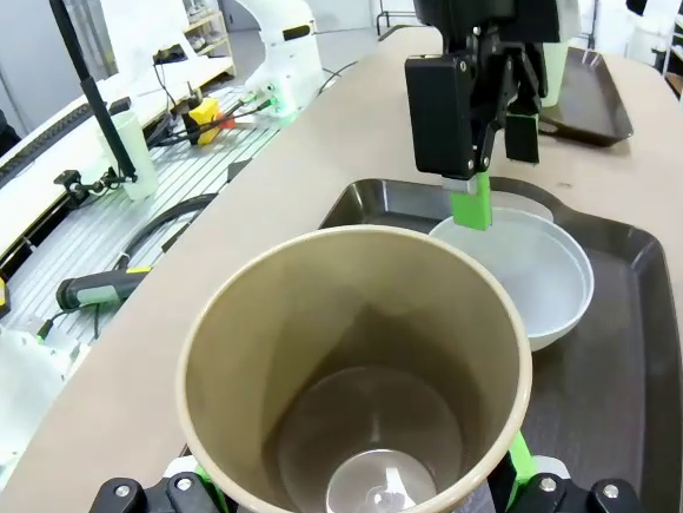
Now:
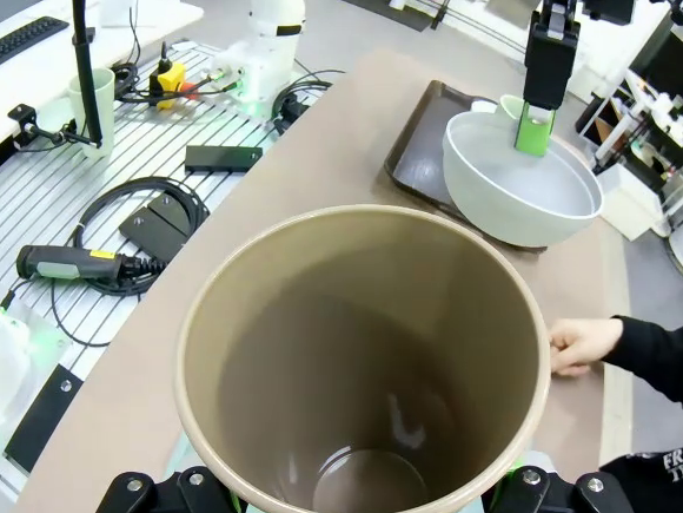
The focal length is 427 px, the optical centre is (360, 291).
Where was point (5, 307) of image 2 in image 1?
[42, 336]
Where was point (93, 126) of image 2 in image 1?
[123, 161]
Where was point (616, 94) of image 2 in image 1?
[674, 42]
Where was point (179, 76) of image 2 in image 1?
[211, 107]
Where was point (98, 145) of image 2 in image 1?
[134, 179]
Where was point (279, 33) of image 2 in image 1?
[288, 37]
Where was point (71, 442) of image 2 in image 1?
[54, 434]
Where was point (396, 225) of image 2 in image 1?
moved
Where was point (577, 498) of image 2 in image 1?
on the gripper
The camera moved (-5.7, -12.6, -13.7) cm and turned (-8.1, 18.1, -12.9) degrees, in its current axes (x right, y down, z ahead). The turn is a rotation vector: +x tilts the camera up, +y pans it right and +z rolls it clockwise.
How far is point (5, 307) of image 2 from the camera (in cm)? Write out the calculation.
Match in image 1: (42, 336)
Lens distortion: too large to triangulate
Estimated depth ≈ 43.7 cm
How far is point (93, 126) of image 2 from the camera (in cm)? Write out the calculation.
Match in image 1: (123, 161)
Lens distortion: too large to triangulate
Estimated depth ≈ 55.9 cm
